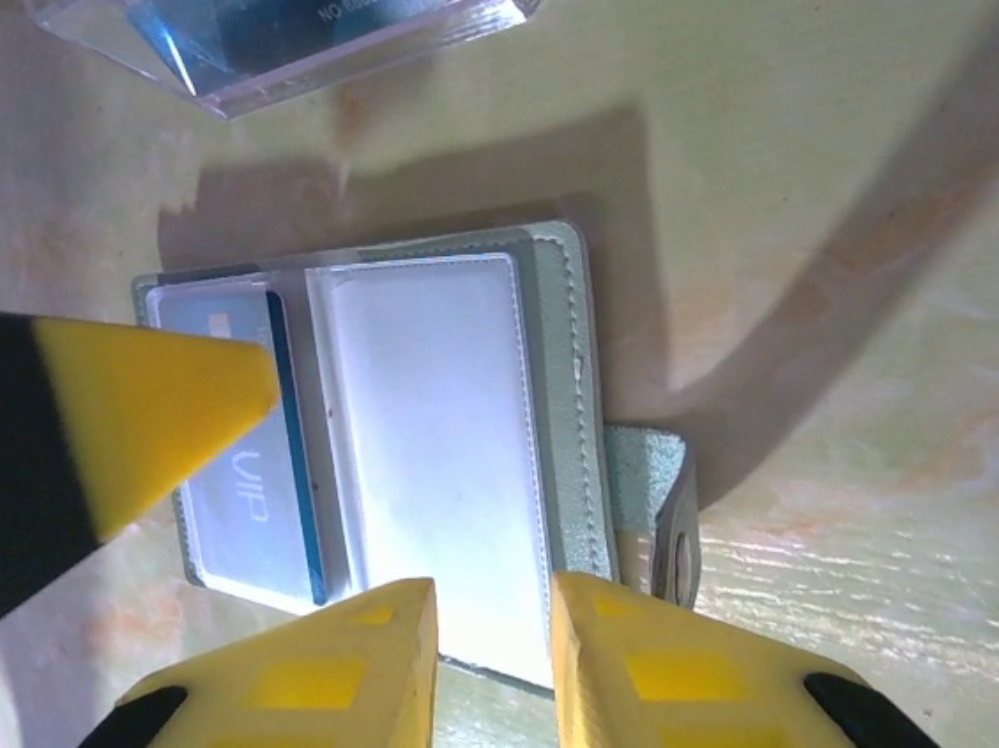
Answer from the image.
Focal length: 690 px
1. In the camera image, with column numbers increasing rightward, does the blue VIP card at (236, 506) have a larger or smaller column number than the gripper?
smaller
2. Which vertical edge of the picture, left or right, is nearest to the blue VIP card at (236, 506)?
left
